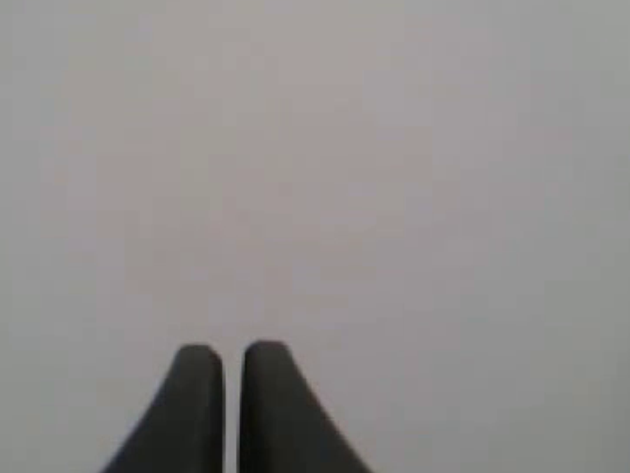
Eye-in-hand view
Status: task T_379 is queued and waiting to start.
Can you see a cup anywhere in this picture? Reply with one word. No
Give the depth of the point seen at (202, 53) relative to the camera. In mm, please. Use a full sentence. Seen from the camera, the point seen at (202, 53) lies at a depth of 330 millimeters.
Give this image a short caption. Dark gripper fingers against plain grey
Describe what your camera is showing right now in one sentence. Two dark gripper fingers rise from the bottom of the view, close together, in front of a plain, pale grey surface with nothing else in sight.
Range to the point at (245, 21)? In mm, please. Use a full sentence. The range from the camera to the point at (245, 21) is 336 millimeters.
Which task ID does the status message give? The status message gives the task ID T_379.
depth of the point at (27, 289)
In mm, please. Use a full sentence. The point at (27, 289) lies at roughly 318 millimeters from the camera.
